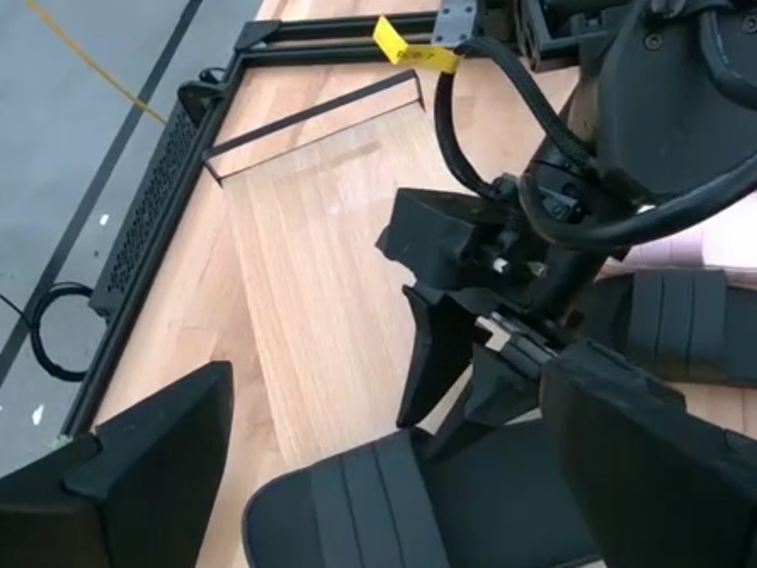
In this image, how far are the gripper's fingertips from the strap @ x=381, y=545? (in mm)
211 millimeters
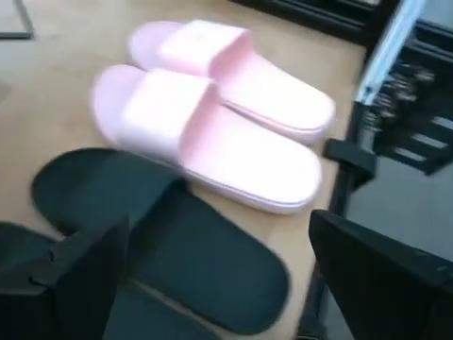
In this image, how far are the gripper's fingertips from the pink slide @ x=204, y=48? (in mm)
262 millimeters
